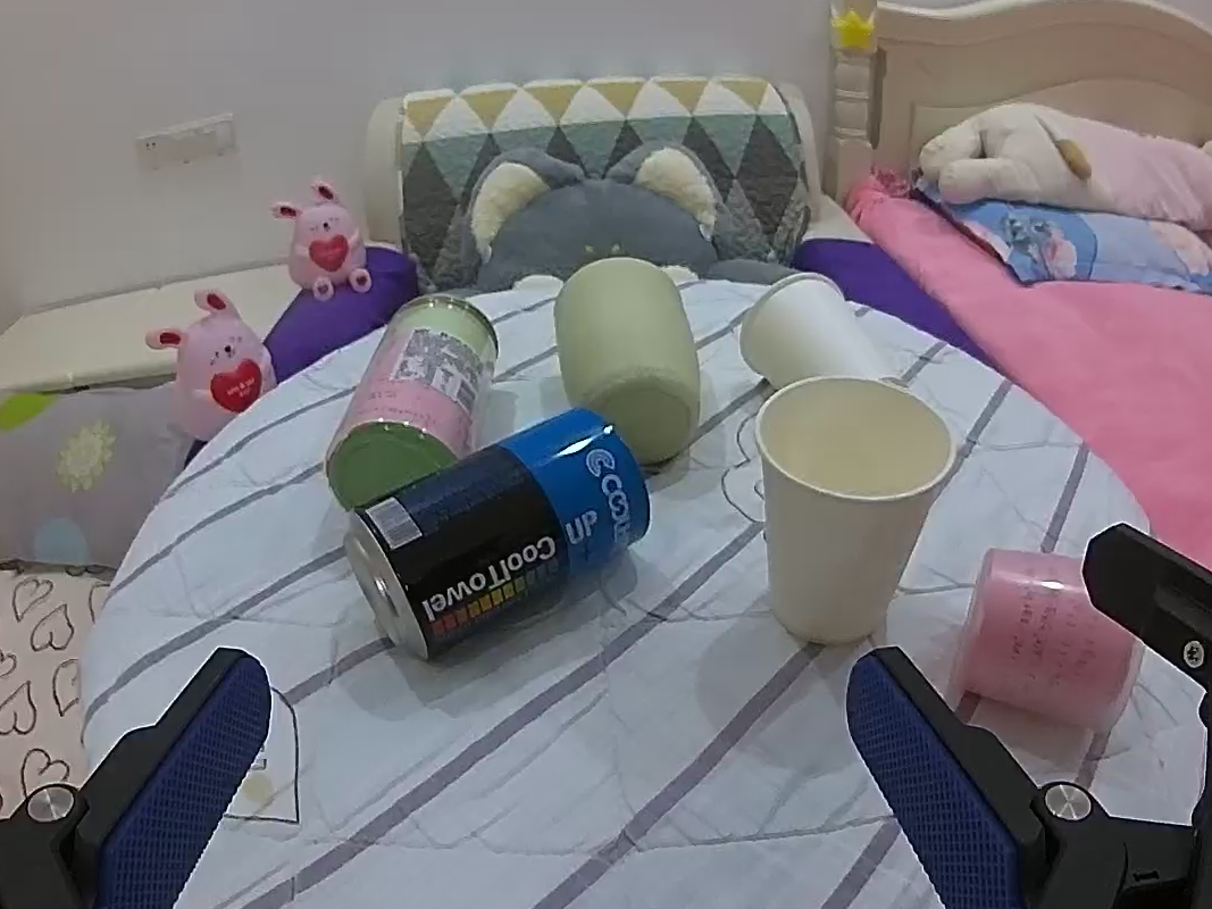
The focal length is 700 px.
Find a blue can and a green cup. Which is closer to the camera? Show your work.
Blue can: at (477, 543), depth ≈ 24.7 cm
Green cup: at (623, 327), depth ≈ 35.1 cm
Compare the depths: 24.7 < 35.1
Closer to the camera: blue can
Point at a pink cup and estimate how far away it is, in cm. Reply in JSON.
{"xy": [1038, 645], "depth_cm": 19.0}
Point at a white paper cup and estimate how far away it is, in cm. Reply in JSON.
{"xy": [799, 332], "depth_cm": 35.5}
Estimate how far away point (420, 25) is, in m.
1.069
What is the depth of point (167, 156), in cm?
119.9
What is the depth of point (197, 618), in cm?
28.3
